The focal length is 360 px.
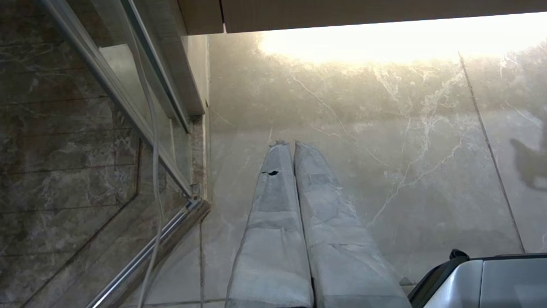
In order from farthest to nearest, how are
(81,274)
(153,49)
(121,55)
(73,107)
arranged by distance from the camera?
(73,107) → (81,274) → (153,49) → (121,55)

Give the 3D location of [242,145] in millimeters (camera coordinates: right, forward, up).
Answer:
(-67, 725, 16)

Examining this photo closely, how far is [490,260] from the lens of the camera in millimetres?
381

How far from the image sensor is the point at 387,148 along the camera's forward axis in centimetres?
72.5

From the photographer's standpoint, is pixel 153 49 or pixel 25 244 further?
pixel 25 244

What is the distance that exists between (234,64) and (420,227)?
518 millimetres

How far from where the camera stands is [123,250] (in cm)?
59.0

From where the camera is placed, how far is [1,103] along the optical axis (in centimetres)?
71.6

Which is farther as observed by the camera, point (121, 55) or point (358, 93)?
point (358, 93)

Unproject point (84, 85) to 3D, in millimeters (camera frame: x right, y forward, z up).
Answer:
(-407, 742, 145)

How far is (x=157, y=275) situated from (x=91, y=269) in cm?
11.1

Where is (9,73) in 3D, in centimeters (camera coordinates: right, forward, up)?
(-57.9, 74.8, 17.5)

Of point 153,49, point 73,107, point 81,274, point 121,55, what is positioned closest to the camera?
point 121,55

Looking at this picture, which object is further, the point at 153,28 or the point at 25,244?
the point at 25,244

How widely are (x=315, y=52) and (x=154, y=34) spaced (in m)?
0.435

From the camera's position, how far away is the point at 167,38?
1.639ft

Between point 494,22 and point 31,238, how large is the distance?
41.05 inches

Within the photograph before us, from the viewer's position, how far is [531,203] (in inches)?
26.77

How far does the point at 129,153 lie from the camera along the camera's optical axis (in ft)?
2.237

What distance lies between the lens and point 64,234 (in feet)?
1.966

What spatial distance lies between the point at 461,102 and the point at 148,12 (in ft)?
2.124

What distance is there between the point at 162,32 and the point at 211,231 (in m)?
0.353

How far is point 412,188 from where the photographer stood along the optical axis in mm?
691
